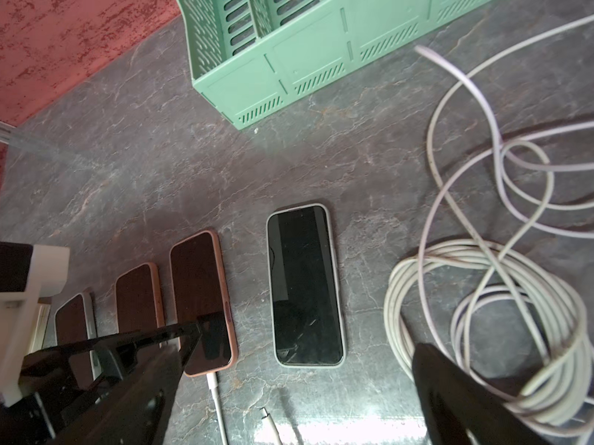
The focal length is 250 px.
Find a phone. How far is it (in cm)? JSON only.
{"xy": [307, 320], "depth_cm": 25.0}
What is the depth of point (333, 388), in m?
0.236
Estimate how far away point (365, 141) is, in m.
0.275
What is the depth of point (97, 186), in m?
0.444
